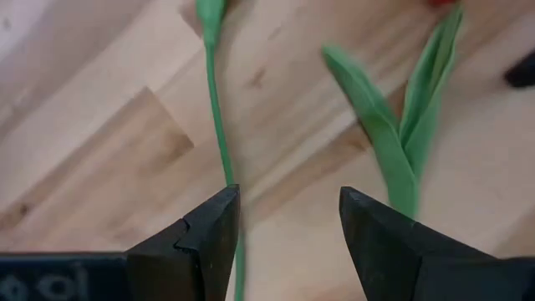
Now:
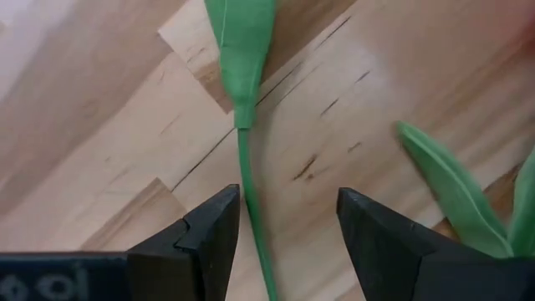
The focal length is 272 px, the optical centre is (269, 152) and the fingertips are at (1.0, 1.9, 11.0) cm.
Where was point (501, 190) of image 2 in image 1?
[399, 95]
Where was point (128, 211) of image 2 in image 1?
[122, 113]
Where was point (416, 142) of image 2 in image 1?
[338, 62]
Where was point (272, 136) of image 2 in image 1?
[232, 57]
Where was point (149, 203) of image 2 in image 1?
[139, 108]
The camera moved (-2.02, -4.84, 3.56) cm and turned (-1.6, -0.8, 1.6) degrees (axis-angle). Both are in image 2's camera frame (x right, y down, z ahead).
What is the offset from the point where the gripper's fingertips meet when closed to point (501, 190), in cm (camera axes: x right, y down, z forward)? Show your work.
Match in image 1: (399, 95)
Lens distortion: small
Corrected for the turn = (399, 95) rotated by (1.6, 0.8, -1.6) degrees = (403, 83)
Disparity in y = 83 − 190 = -107 px
Pixels from centre = 83 − 152 = -69 px
Depth = (focal length × move down − pixels from centre × move ahead) / disparity = (272 × (-4.84) − (-69) × 3.56) / (-107) = (-1316.48 − (-245.64)) / (-107) = -1070.84 / (-107) = 10.0 cm
Right of the camera ≈ 8.7 cm
Down from the camera ≈ 1.4 cm
From the fingertips = (right, down, depth) − fingertips = (8.7, 1.4, 10.0) − (1.0, 1.9, 11.0) = (7.7, -0.5, -1.0) cm
Is that point where the fingertips would close? no
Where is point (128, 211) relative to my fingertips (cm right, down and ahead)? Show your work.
Match in image 1: (122, 113)
Lens distortion: small
Corrected for the turn = (122, 113) rotated by (1.6, 0.8, -1.6) degrees = (125, 110)
Disparity in y = 110 − 211 = -101 px
Pixels from centre = 110 − 152 = -42 px
Depth = (focal length × move down − pixels from centre × move ahead) / disparity = (272 × (-4.84) − (-42) × 3.56) / (-101) = (-1316.48 − (-149.52)) / (-101) = -1166.96 / (-101) = 11.6 cm
Right of the camera = (x − centre x) × depth / focal length = (128 − 269) × 11.6 / 272 = -6.0 cm
Down from the camera = (y − centre y) × depth / focal length = (211 − 152) × 11.6 / 272 = 2.5 cm
From the fingertips = (right, down, depth) − fingertips = (-6.0, 2.5, 11.6) − (1.0, 1.9, 11.0) = (-7.0, 0.6, 0.6) cm
Is that point where the fingertips would close? no
